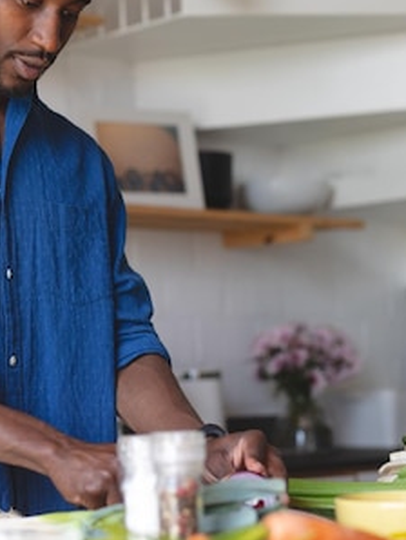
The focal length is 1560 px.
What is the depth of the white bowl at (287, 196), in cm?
483.2
